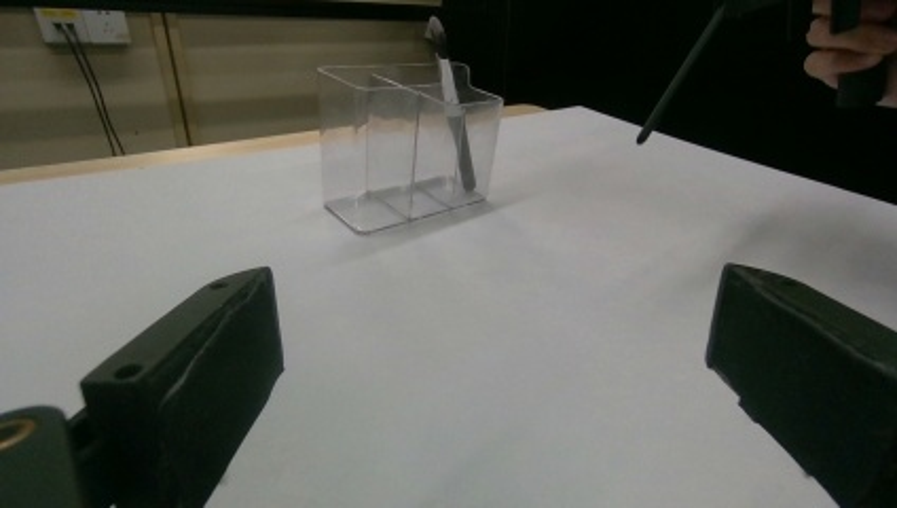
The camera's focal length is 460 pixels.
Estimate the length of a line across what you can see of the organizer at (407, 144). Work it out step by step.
Physical size ≈ 13.8 cm
Edges: (322, 153), (502, 99)
Size in pixels = √((502 − 322)² + (153 − 99)²) = 188 px
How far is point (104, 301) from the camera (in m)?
0.237
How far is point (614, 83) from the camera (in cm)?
119.3
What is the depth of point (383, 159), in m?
0.301
